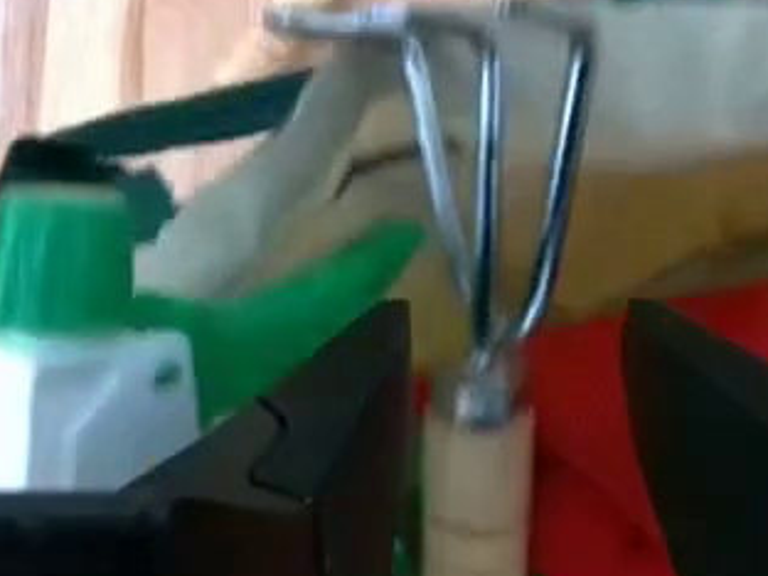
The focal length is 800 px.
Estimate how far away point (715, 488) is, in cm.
7.7
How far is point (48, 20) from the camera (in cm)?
33.7
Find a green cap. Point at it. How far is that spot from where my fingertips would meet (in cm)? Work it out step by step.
Where the fingertips would meet: at (509, 328), depth ≈ 10.9 cm
Green cap: at (55, 289), depth ≈ 8.8 cm
Forward = object depth - fingertip depth = 8.8 - 10.9 = -2.1 cm
Right of the fingertips ≈ -5.2 cm
Down from the fingertips ≈ -0.8 cm
Straight-line distance = √(forward² + right² + down²) = √((-2.1)² + (-5.2)² + (-0.8)²) = 5.7 cm
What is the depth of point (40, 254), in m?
0.09
